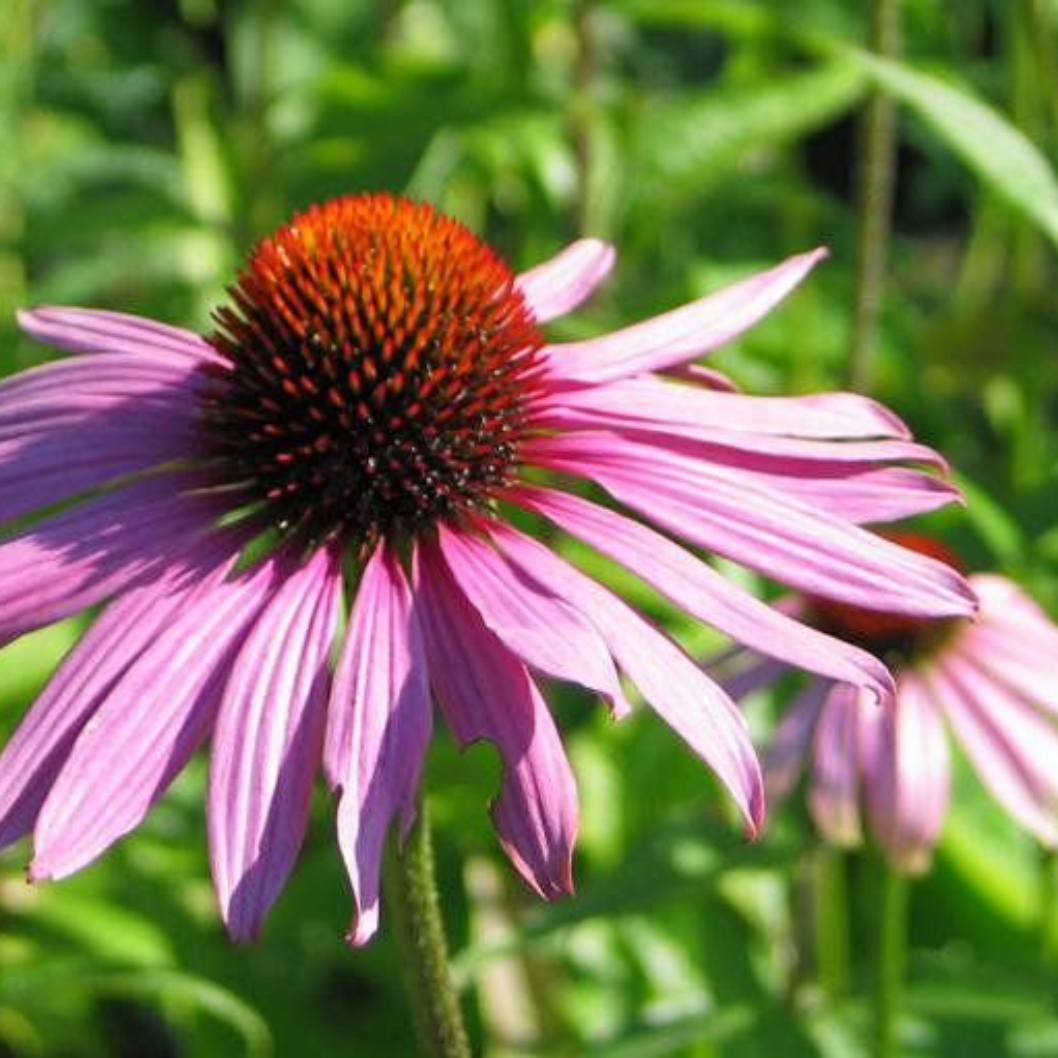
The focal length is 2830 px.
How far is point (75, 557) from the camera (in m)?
0.26
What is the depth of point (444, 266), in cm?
28.3
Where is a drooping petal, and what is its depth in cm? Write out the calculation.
Location: (762, 529)
Edges: (531, 442), (974, 607)
Apparent span = sqrt((974 - 531)**2 + (607 - 442)**2) = 473 px
Real span ~ 4.2 cm
Distance from the camera = focal length * real span / apparent span = 2830 * 4.2 / 473 = 25.1 cm
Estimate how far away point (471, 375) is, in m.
0.28
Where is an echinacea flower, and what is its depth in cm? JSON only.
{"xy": [373, 510], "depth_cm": 26.6}
